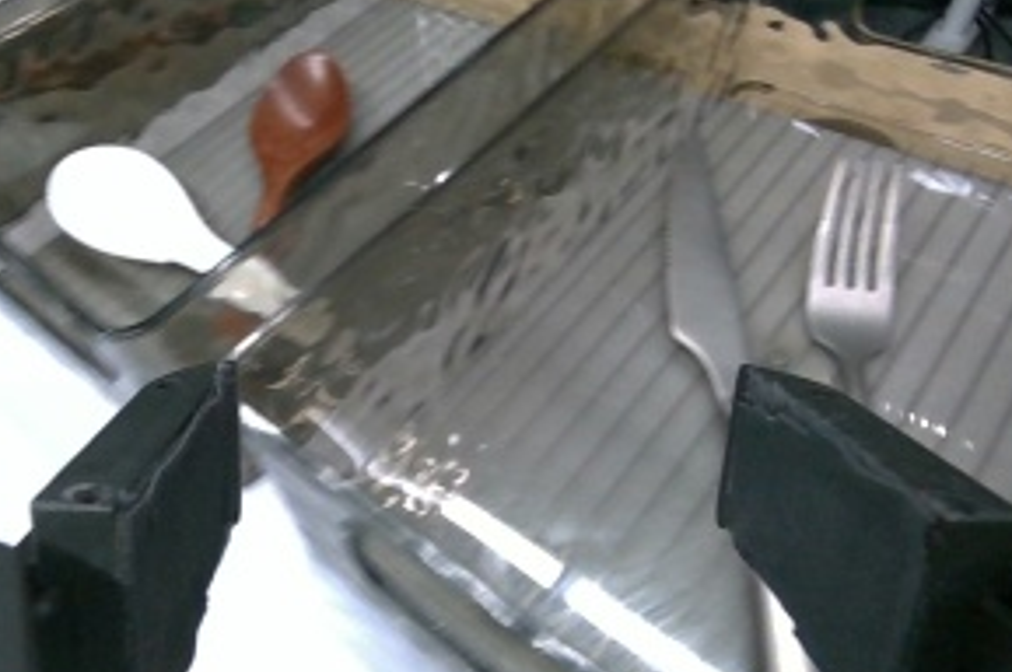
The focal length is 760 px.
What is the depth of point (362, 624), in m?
0.193
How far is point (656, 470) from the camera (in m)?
0.208
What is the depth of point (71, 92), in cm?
30.1
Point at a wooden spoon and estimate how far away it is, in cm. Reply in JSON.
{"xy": [299, 117], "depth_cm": 30.1}
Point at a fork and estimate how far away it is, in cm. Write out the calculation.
Pixel: (852, 267)
Opposite edges: (812, 274), (895, 281)
Apparent size = √((895 − 812)² + (281 − 274)²) = 83 px
Real size ≈ 2.5 cm
Distance from the camera = focal length × real size / apparent size = 760 × 2.5 / 83 = 22.9 cm
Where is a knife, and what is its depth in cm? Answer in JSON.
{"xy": [719, 313], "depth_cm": 23.4}
